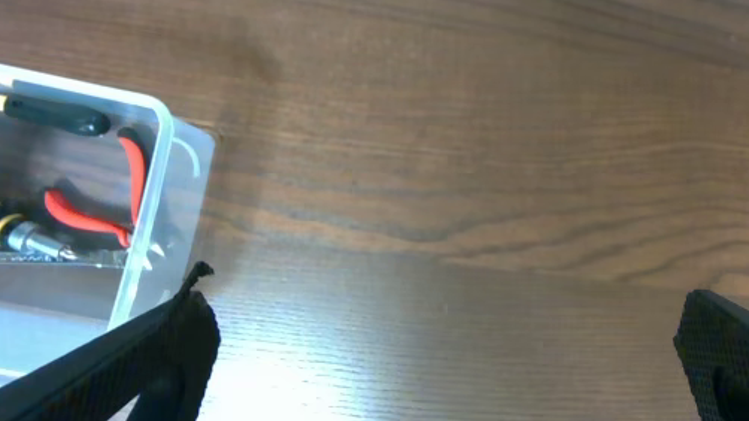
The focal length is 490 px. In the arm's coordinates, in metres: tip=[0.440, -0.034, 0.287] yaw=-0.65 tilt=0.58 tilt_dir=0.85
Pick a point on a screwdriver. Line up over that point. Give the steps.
Screwdriver: at (67, 117)
Going straight down, the gripper lands at: (427, 252)
Error right in the image: about -0.276 m
Error up in the image: about 0.100 m
Image right, in the arm's axes = (cos(yaw), sin(yaw)) = (cos(-0.65), sin(-0.65)) = (0.796, -0.605)
Image up, in the arm's axes = (-sin(yaw), cos(yaw)) = (0.605, 0.796)
Move = error right * image right + error up * image up = -0.276 * (0.796, -0.605) + 0.100 * (0.605, 0.796) = (-0.159, 0.247) m
Target = tip + move = (0.440, -0.034) + (-0.159, 0.247) = (0.281, 0.213) m
Distance to move = sqrt((-0.159)^2 + 0.247^2) = 0.294 m
Lined up already (within 0.02 m)? 0.294 >= 0.02, so no
